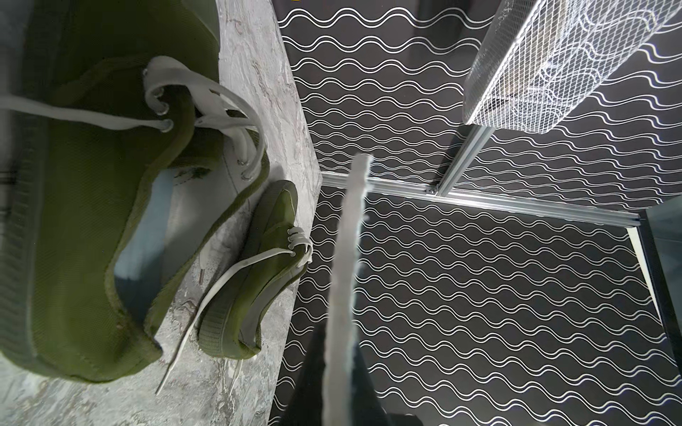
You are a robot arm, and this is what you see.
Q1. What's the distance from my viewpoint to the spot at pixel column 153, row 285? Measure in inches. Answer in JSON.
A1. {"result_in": 6.9}

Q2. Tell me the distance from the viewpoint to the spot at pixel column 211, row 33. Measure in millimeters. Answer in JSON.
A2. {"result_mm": 181}

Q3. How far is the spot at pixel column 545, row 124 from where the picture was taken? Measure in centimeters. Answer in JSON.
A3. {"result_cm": 31.8}

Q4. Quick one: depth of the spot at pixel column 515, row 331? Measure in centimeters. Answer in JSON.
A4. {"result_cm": 63.6}

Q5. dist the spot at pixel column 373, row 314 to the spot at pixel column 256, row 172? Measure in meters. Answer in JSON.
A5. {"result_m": 0.641}

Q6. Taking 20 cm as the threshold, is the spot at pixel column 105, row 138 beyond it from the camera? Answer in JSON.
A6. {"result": false}

